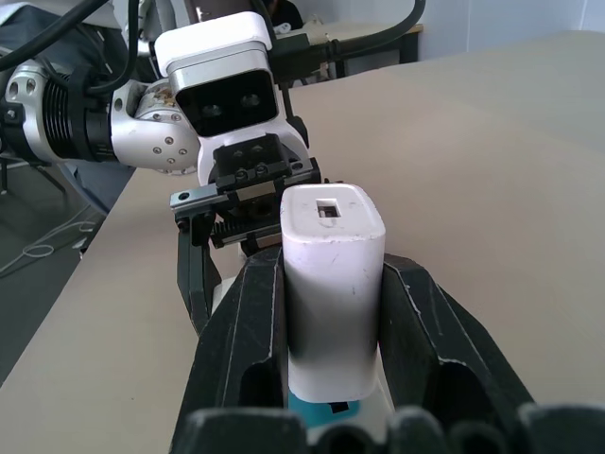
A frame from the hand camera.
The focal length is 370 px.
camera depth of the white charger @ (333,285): 79 mm.
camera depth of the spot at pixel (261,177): 175 mm.
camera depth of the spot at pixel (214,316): 66 mm.
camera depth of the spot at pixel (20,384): 188 mm.
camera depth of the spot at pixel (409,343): 67 mm.
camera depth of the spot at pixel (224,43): 150 mm.
